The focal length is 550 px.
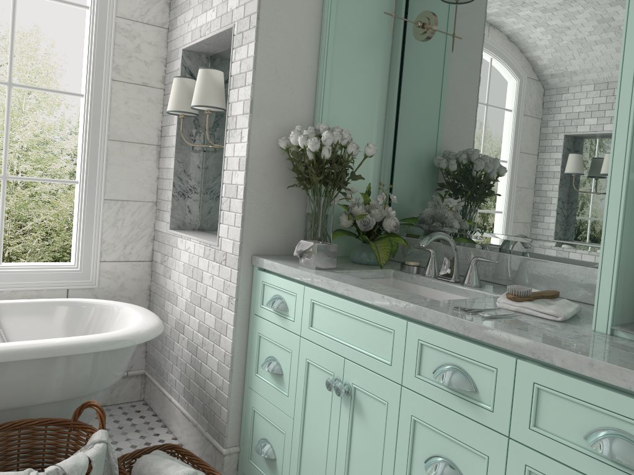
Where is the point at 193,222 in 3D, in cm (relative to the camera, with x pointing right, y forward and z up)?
(-77, 341, -5)

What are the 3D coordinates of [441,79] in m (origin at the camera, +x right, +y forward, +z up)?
(0.60, 2.64, 0.65)

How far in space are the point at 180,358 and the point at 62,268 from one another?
90 cm

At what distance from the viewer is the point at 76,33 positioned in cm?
786

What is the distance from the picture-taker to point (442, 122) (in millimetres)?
2623

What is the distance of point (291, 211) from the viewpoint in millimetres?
2724

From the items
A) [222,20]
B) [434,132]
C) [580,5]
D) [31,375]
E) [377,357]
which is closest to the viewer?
[377,357]

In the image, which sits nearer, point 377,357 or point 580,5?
point 377,357

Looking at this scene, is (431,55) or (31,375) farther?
(431,55)

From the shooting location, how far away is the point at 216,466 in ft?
8.82

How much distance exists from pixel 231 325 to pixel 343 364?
781 millimetres

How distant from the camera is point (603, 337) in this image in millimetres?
1481

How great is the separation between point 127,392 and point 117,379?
1.03 meters

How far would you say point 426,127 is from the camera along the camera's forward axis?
8.89 feet

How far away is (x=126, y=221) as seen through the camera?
3457mm

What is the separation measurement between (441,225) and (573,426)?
138 centimetres

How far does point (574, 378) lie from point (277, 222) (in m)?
1.64

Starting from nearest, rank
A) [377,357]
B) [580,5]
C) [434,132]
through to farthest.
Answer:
[377,357] < [580,5] < [434,132]

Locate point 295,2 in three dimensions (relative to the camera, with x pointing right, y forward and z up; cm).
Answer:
(-11, 264, 102)

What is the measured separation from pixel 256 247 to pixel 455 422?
4.36 ft

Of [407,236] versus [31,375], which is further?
[407,236]

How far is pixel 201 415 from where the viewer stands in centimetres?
285

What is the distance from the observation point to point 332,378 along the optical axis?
2015 mm
